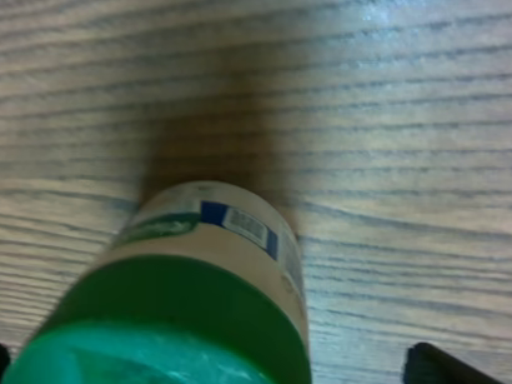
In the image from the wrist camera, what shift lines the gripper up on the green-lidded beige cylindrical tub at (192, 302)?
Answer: 0.4 centimetres to the left, 2.4 centimetres up
